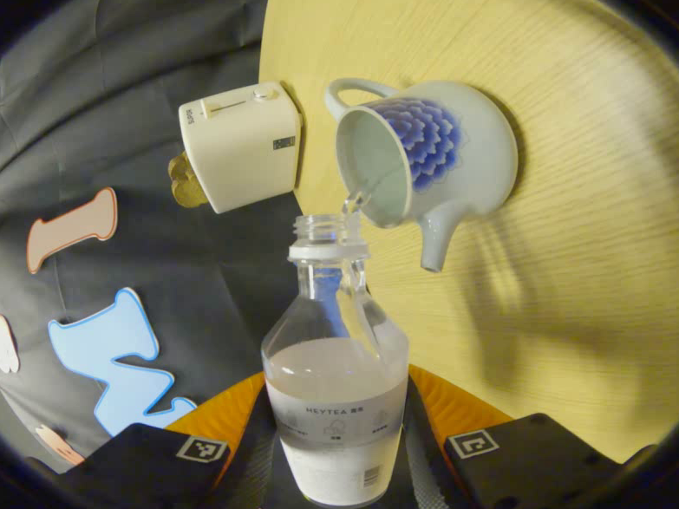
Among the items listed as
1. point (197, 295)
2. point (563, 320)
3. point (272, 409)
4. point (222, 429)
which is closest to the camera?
point (222, 429)

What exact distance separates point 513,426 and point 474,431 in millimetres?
15

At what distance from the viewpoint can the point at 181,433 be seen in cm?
6.5

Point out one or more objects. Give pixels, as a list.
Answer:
- water bottle [336, 367]
- teapot [426, 150]

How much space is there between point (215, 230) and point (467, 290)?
45.2 cm

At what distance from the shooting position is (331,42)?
201 millimetres

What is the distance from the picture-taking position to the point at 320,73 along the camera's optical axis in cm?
25.1

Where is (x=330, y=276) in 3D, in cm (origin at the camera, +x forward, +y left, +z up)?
(10.5, 0.3, -0.9)

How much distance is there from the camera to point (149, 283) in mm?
436

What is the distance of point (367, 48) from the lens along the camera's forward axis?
0.170 m

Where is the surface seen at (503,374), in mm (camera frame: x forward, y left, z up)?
(204, -155, -128)

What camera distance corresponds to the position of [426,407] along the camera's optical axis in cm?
9.5

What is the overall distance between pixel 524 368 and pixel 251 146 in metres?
0.405

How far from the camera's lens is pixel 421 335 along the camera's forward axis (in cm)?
32.7

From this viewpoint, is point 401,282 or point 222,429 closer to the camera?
point 222,429

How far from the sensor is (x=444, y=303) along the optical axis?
258 mm

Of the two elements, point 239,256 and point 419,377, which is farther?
point 239,256

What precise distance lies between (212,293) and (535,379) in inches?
19.64
